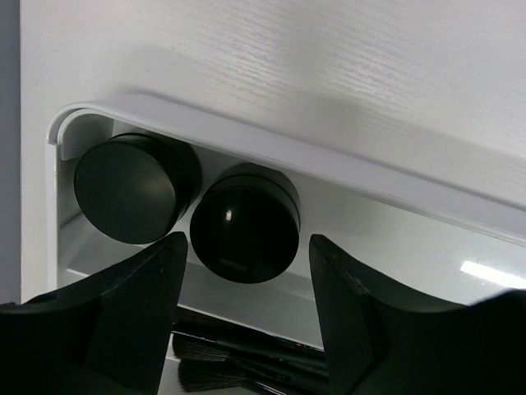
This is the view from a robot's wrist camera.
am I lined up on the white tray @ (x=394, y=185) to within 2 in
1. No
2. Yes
1.
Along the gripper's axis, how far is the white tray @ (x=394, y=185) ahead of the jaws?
0.9 cm
